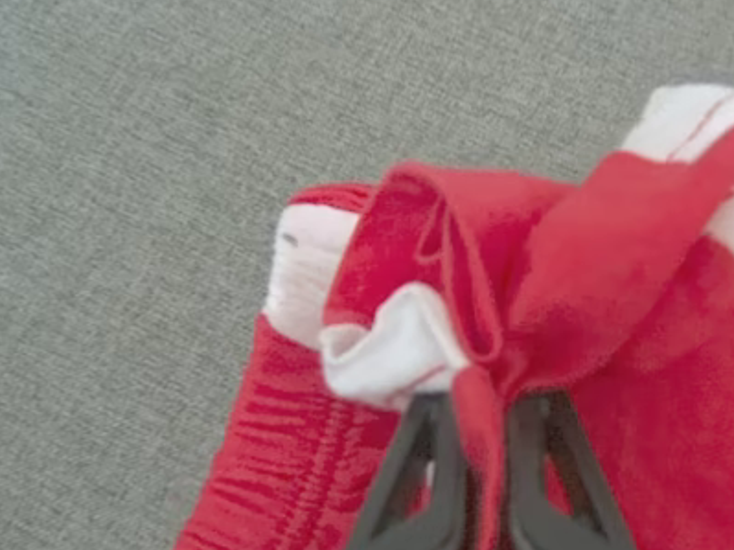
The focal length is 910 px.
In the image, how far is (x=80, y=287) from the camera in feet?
0.684

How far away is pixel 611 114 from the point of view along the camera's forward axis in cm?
20.0

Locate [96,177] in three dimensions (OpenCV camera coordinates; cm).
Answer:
(-5.9, -2.1, 21.7)

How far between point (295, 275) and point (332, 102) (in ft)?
0.245

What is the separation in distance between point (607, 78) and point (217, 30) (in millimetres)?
92

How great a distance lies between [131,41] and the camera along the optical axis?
229 mm

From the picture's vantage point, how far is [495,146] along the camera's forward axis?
0.202 meters

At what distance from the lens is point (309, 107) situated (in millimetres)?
214

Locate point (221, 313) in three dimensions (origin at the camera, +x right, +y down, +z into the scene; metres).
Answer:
(-0.030, 0.008, 0.199)

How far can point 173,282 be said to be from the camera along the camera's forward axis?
0.671 feet

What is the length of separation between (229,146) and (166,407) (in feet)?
0.198

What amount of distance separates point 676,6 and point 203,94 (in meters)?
0.111

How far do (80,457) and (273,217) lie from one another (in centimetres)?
6.4

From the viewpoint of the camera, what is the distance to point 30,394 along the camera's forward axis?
203 mm

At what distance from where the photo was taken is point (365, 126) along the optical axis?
0.688 feet

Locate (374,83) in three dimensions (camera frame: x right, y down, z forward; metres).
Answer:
(0.003, -0.043, 0.214)

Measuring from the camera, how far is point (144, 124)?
220 millimetres
